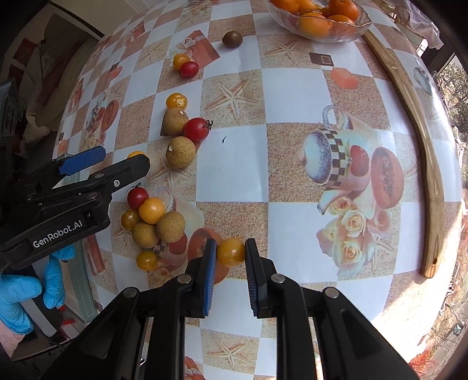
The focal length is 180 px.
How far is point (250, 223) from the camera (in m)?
0.143
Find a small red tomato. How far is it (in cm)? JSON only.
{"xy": [189, 69], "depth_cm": 15.1}
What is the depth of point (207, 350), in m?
0.150
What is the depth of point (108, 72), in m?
0.226
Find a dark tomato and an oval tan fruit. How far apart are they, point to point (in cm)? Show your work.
Dark tomato: at (137, 195), depth ≈ 15.6 cm
Oval tan fruit: at (171, 224), depth ≈ 14.0 cm
Offset in the image plane ≈ 4.8 cm
Depth offset = 15.6 − 14.0 = 1.6 cm
Distance = √(offset in the image plane² + depth offset²) = √(4.8² + 1.6²) = 5.1 cm
